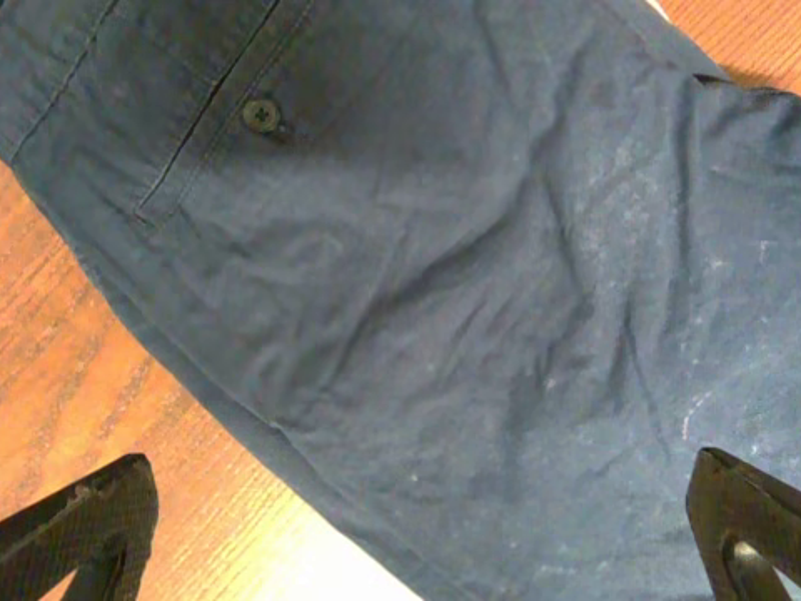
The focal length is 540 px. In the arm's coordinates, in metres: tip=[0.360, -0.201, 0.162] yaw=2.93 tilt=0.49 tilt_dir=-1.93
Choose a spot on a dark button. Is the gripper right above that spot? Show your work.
Dark button: pixel (261, 109)
Going straight down, the gripper lands at: (391, 393)
Gap right in the image: about -0.059 m
Gap up in the image: about 0.124 m
Image right, in the arm's axes = (cos(yaw), sin(yaw)) = (cos(2.93), sin(2.93)) = (-0.978, 0.210)
Image up, in the arm's axes = (-sin(yaw), cos(yaw)) = (-0.210, -0.978)
Move = gap right * image right + gap up * image up = -0.059 * (-0.978, 0.210) + 0.124 * (-0.210, -0.978) = (0.032, -0.134) m
Goal = tip + move = (0.360, -0.201) + (0.032, -0.134) = (0.392, -0.335) m
Length of the move = sqrt(0.032^2 + (-0.134)^2) = 0.138 m
Lined up (within 0.02 m)? 0.138 >= 0.02, so no
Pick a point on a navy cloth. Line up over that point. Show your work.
Navy cloth: pixel (509, 261)
Going straight down, the gripper lands at: (391, 393)
Gap right in the image: about 0.053 m
Gap up in the image: about 0.061 m
Image right, in the arm's axes = (cos(yaw), sin(yaw)) = (cos(2.93), sin(2.93)) = (-0.978, 0.210)
Image up, in the arm's axes = (-sin(yaw), cos(yaw)) = (-0.210, -0.978)
Move = gap right * image right + gap up * image up = 0.053 * (-0.978, 0.210) + 0.061 * (-0.210, -0.978) = (-0.065, -0.049) m
Goal = tip + move = (0.360, -0.201) + (-0.065, -0.049) = (0.295, -0.250) m
Length of the move = sqrt((-0.065)^2 + (-0.049)^2) = 0.081 m
Lined up to begin with (within 0.02 m)? 0.081 >= 0.02, so no
